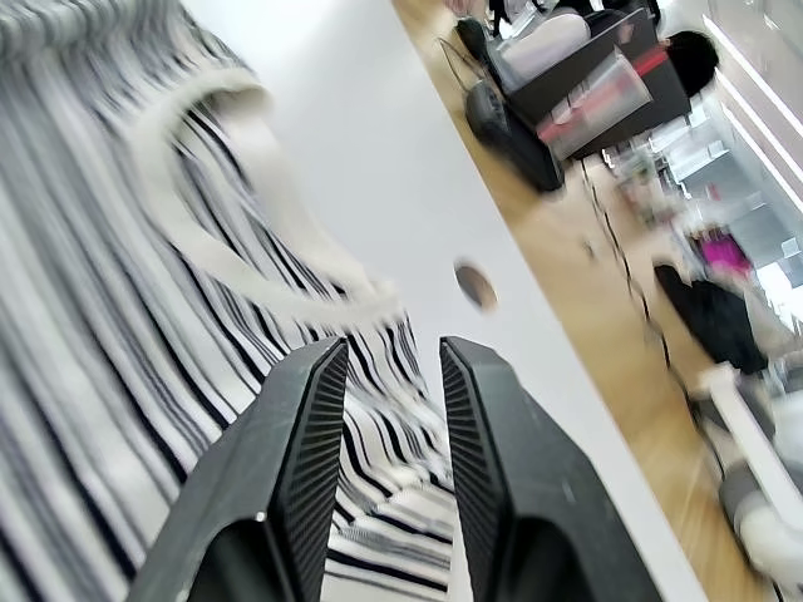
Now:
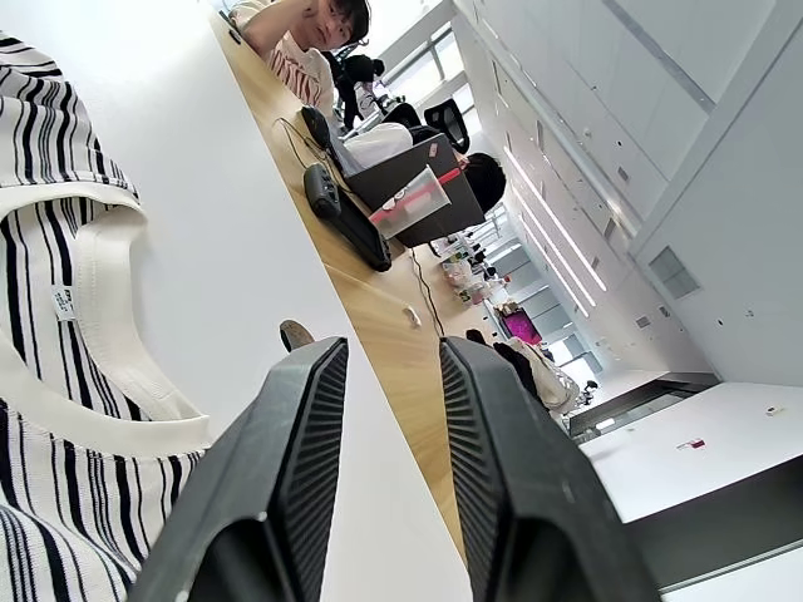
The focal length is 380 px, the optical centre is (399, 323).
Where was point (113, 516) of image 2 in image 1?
hidden
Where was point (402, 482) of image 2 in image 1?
[596, 438]
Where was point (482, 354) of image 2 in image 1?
on the gripper
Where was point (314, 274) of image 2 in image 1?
[485, 207]
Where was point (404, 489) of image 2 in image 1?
[600, 447]
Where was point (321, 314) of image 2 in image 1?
[497, 251]
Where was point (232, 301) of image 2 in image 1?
[414, 242]
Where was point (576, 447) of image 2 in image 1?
on the gripper
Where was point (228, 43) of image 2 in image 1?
out of view
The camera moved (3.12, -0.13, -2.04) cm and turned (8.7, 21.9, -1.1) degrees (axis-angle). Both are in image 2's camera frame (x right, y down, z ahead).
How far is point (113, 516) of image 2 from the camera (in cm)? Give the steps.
Match in image 1: hidden, so can't triangulate
Estimated depth ≈ 14.4 cm
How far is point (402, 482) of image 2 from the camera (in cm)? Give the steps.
Match in image 1: (596, 438)
Lens distortion: small
Corrected for the turn = (596, 438) rotated by (-8.7, -21.9, 1.1) degrees = (439, 490)
Parallax in x = 439 − 402 = 37 px
Pixels from centre = 439 − 399 = 40 px
Depth = (focal length × move right − pixels from centre × move ahead) / parallax = (380 × 3.12 − 40 × (-2.04)) / 37 = (1185.6 − (-81.6)) / 37 = 1267.2 / 37 = 34.2 cm
